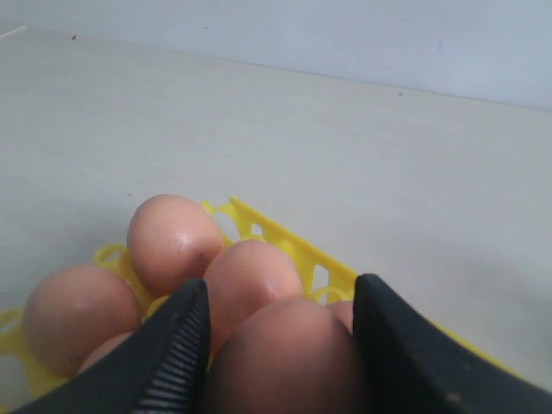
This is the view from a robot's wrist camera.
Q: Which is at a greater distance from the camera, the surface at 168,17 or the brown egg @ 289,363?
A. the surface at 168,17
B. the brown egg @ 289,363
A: A. the surface at 168,17
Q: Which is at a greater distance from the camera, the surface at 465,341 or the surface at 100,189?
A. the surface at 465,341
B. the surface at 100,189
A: B. the surface at 100,189
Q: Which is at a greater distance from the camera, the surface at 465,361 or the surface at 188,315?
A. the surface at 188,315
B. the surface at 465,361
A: A. the surface at 188,315
